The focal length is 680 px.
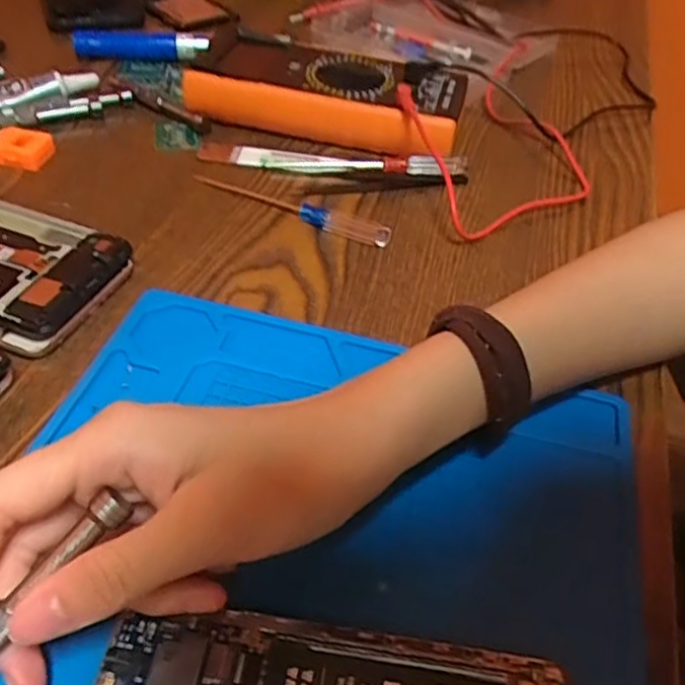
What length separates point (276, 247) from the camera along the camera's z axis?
0.363 m

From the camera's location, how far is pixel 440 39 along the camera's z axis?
560 mm

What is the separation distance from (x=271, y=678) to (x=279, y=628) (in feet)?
0.049

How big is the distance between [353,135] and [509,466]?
0.254 m

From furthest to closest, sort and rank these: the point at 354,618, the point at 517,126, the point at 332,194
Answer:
the point at 517,126 → the point at 332,194 → the point at 354,618

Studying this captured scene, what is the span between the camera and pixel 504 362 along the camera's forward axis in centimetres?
24.2

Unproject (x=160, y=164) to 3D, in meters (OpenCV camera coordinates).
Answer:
(-0.110, -0.108, 0.409)

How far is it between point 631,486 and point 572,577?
0.048 m

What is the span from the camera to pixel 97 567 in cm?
18.3

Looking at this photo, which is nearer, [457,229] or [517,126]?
[457,229]

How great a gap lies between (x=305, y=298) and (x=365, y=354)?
48mm

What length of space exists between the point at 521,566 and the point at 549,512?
0.027 meters

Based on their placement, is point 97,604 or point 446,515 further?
point 446,515

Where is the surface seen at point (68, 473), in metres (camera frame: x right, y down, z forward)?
(-0.077, 0.037, 0.190)

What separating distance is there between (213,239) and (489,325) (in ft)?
0.590

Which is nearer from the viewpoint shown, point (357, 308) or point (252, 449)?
point (252, 449)

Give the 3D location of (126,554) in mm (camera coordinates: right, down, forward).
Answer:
(-59, 58, 183)

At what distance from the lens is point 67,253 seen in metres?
0.329

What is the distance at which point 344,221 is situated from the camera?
37.4 centimetres

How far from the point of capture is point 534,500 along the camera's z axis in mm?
265

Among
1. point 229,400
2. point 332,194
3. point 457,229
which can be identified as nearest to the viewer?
point 229,400

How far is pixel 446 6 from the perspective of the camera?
605 mm

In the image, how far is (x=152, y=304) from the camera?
32.1cm
